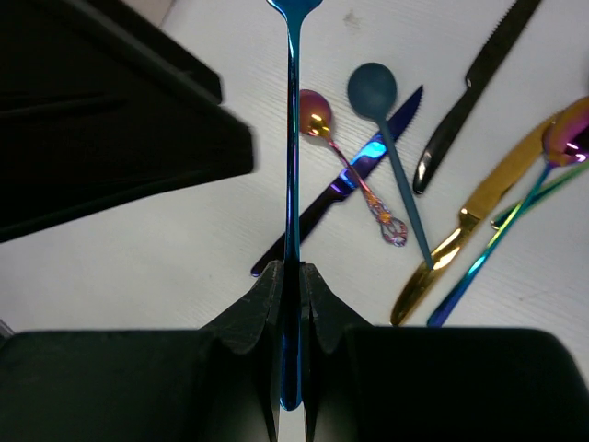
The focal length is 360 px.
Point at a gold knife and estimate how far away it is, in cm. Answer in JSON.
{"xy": [516, 163], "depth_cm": 27.2}
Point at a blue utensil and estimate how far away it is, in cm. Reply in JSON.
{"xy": [371, 85], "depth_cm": 29.5}
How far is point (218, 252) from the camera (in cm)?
33.2
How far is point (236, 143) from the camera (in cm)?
9.2
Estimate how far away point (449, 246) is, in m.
0.281
